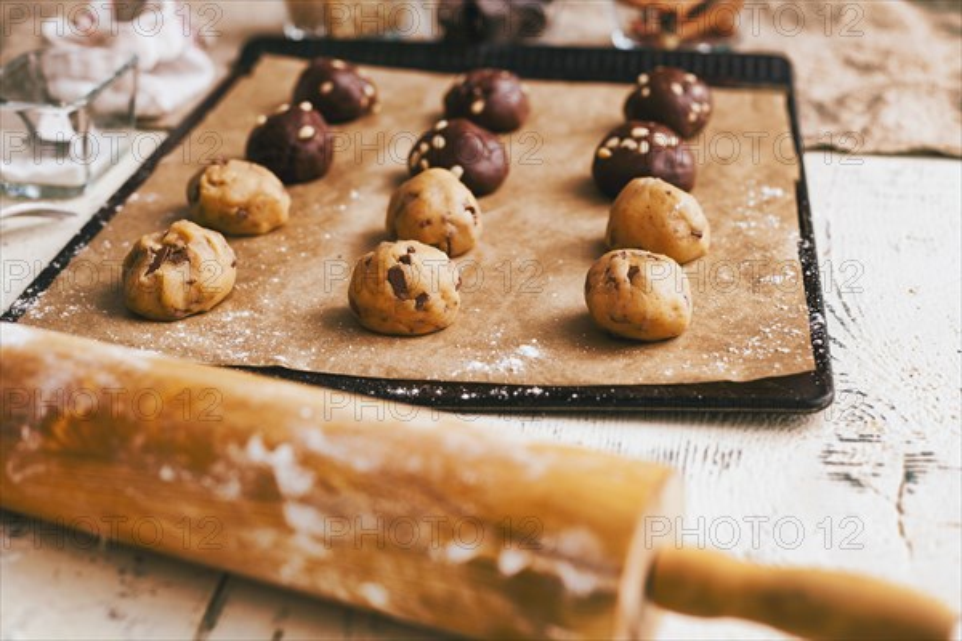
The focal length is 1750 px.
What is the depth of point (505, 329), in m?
0.649
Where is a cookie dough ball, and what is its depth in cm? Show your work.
Position in the image: (178, 273)
Endpoints: (124, 292), (233, 252)
Size in pixels = √((233 − 124)² + (292 − 252)²) = 116 px
Real size ≈ 4.4 cm
Distance = focal length × real size / size in pixels = 1750 × 4.4 / 116 = 66.4 cm
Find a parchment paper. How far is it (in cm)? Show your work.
Position in the image: (499, 270)
Endpoints: (56, 282), (794, 244)
Size in pixels = √((794 − 56)² + (282 − 244)²) = 739 px
Real size ≈ 29.2 cm
Distance = focal length × real size / size in pixels = 1750 × 29.2 / 739 = 69.1 cm
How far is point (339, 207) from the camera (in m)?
0.739
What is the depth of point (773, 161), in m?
0.766
